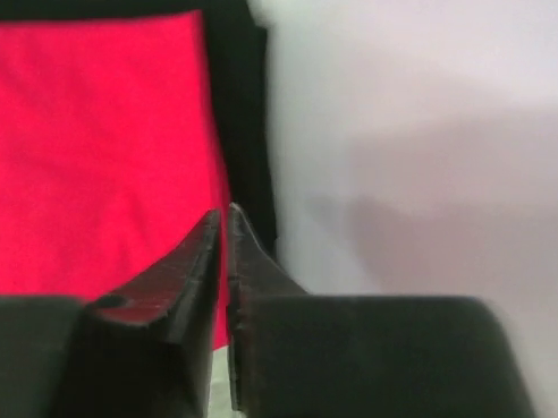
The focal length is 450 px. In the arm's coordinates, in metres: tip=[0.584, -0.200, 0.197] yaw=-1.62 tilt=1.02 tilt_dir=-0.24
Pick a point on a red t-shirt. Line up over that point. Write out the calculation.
Red t-shirt: pixel (39, 146)
Going straight down, the gripper lands at: (164, 218)
Gap right in the picture: about -0.078 m
Gap up in the picture: about 0.044 m
Picture right, in the arm's axes = (cos(yaw), sin(yaw)) = (cos(-1.62), sin(-1.62)) = (-0.049, -0.999)
Picture up, in the arm's axes = (-sin(yaw), cos(yaw)) = (0.999, -0.049)
Move = gap right * picture right + gap up * picture up = -0.078 * (-0.049, -0.999) + 0.044 * (0.999, -0.049) = (0.048, 0.076) m
Target = tip + move = (0.584, -0.200) + (0.048, 0.076) = (0.632, -0.124) m
Distance to move = sqrt(0.048^2 + 0.076^2) = 0.090 m
Lined up before the move (within 0.02 m)? 0.090 >= 0.02, so no
